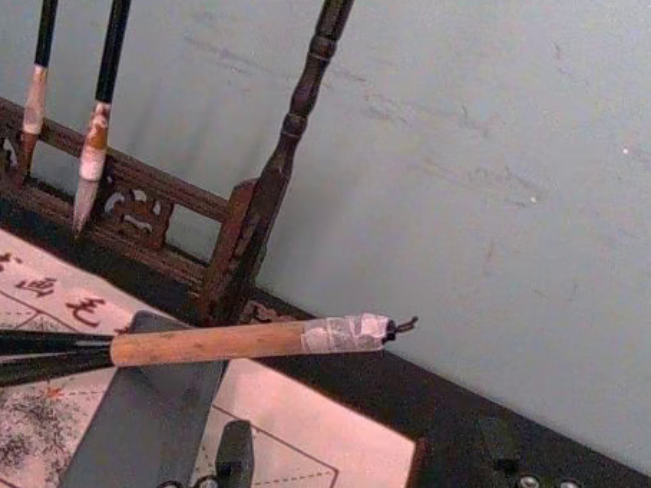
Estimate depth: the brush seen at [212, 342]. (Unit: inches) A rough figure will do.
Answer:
9 inches or so.
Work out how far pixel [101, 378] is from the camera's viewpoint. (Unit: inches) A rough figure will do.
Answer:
Roughly 12 inches from the viewpoint.
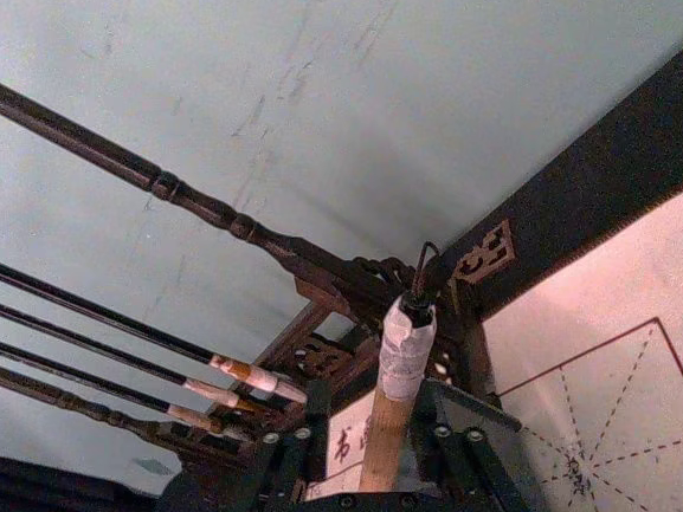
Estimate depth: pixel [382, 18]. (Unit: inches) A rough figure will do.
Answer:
10 inches or so.
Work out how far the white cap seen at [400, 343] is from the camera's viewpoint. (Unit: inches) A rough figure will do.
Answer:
Roughly 5 inches from the viewpoint.
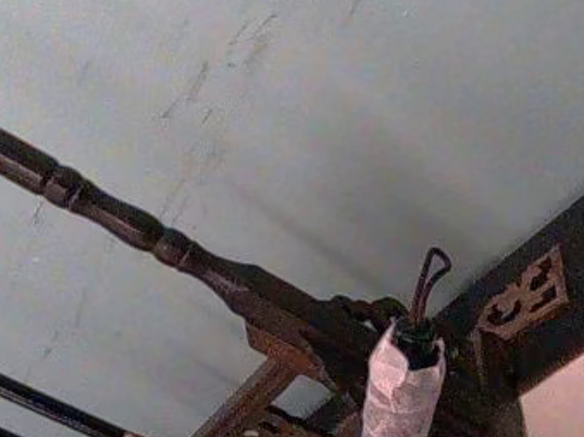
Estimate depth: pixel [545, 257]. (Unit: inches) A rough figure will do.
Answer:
13 inches or so.
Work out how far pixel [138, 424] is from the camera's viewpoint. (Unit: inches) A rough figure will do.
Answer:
Roughly 20 inches from the viewpoint.
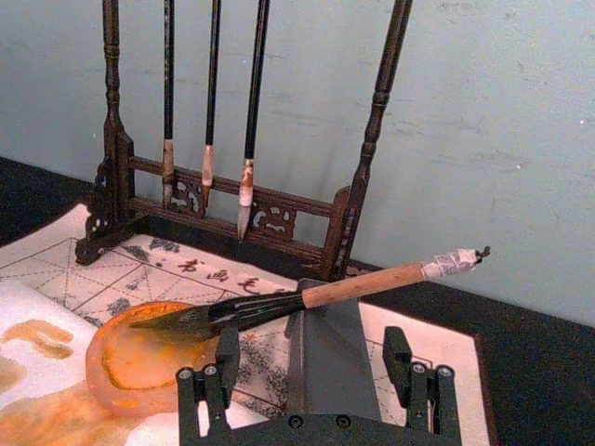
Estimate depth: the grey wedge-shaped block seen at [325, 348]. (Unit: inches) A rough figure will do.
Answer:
9 inches or so.
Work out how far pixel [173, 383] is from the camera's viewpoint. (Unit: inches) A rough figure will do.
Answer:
Roughly 10 inches from the viewpoint.
